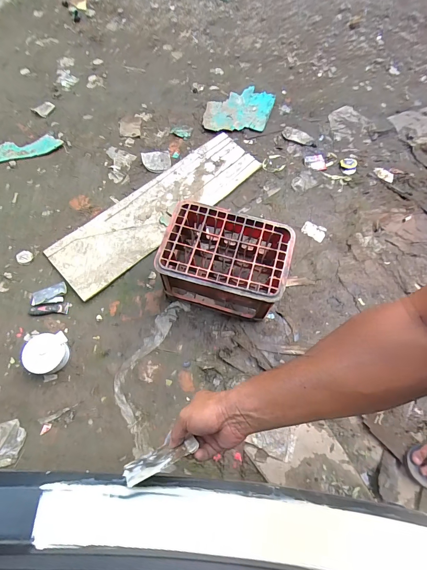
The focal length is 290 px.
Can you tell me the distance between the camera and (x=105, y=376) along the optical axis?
1006 mm

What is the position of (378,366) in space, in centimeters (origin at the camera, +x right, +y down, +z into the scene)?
(17.6, 8.7, 31.4)

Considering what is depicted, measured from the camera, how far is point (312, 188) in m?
1.361

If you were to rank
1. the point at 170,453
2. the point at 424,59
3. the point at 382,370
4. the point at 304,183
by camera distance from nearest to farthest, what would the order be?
the point at 382,370 < the point at 170,453 < the point at 304,183 < the point at 424,59

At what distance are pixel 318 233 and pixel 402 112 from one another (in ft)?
3.083

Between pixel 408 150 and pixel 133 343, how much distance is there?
1.588m

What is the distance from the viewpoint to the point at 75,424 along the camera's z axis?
93.7 cm

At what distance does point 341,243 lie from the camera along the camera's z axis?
1229 mm

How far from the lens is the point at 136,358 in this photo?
3.336ft

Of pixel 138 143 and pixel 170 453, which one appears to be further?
pixel 138 143

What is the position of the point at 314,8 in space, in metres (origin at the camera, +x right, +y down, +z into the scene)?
(0.650, -1.776, 1.889)

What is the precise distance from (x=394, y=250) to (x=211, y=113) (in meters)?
1.098

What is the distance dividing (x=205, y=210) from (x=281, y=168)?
621 mm

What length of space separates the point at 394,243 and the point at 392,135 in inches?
25.75

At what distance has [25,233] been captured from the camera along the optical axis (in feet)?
3.934

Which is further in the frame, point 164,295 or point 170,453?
point 164,295

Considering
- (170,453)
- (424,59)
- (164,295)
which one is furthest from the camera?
(424,59)

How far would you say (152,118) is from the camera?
59.33 inches

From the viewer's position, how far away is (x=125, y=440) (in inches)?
36.18

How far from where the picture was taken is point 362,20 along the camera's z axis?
72.07 inches

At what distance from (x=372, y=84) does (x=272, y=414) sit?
6.484 feet

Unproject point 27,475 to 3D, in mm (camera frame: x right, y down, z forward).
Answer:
(-248, 255, 394)
